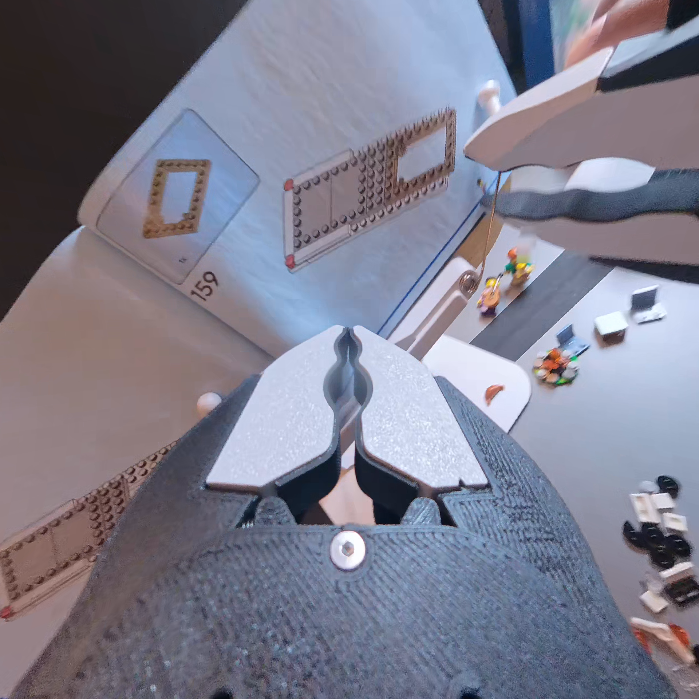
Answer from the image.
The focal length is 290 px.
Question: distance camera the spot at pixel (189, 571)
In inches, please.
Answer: 1.9 inches

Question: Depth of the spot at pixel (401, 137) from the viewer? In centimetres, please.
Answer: 12.2 centimetres

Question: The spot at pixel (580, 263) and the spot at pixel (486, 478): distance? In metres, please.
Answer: 0.312 metres

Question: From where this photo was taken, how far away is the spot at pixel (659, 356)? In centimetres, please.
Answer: 21.9 centimetres

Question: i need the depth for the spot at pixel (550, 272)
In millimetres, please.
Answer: 296 millimetres

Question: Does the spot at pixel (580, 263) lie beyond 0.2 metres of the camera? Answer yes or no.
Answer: yes

